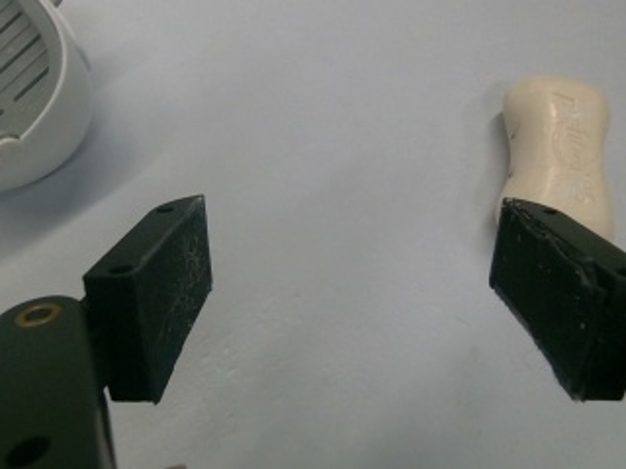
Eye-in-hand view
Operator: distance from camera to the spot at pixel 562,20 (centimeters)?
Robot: 25.1 centimeters
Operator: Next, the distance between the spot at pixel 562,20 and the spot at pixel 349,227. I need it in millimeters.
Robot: 190 millimeters
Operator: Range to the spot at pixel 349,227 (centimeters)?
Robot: 20.3 centimeters
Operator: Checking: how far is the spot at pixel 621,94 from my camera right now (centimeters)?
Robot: 23.5 centimeters
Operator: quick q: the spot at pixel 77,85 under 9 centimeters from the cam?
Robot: no
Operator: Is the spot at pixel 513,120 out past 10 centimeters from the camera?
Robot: yes
